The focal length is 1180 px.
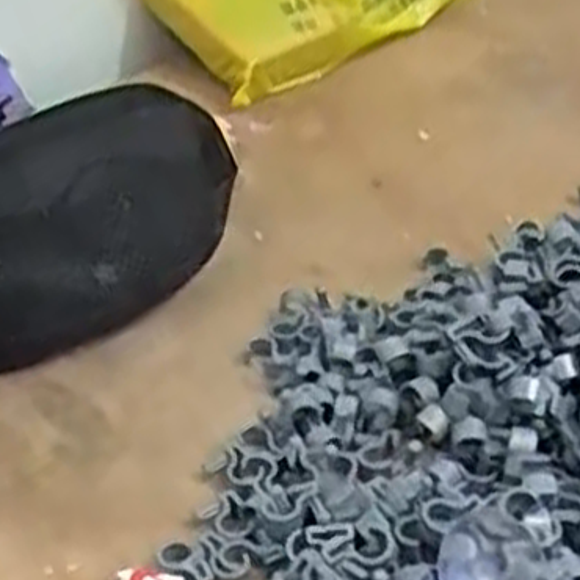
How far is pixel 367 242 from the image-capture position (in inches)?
26.65

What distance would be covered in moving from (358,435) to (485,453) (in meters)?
0.05

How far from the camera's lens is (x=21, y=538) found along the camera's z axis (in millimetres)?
466

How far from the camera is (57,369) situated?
1.854 feet

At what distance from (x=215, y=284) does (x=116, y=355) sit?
76mm

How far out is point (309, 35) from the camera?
0.82m

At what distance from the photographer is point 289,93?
0.83 metres

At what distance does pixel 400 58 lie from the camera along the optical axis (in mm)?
857

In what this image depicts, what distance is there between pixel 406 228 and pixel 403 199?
0.03 m

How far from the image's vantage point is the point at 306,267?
0.65 meters

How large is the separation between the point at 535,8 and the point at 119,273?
514 mm

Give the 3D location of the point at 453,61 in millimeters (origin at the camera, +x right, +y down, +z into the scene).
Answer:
(116, -162, 859)

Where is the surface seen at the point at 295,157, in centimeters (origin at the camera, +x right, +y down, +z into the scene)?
(0.3, -8.2, 73.6)

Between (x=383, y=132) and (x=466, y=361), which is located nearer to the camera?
(x=466, y=361)

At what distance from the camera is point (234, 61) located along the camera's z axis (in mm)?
799

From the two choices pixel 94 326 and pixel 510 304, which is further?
pixel 94 326

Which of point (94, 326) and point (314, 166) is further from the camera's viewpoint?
point (314, 166)

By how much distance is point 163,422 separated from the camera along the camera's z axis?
0.52m

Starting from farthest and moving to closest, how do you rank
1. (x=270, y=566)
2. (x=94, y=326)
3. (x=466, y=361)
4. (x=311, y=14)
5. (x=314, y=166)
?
(x=311, y=14), (x=314, y=166), (x=94, y=326), (x=466, y=361), (x=270, y=566)

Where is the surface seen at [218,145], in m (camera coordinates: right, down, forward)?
(-0.041, -0.084, 0.681)

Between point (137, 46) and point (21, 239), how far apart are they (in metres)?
0.32

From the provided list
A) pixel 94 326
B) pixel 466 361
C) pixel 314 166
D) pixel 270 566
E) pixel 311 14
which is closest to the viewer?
pixel 270 566

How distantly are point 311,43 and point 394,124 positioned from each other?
3.63 inches
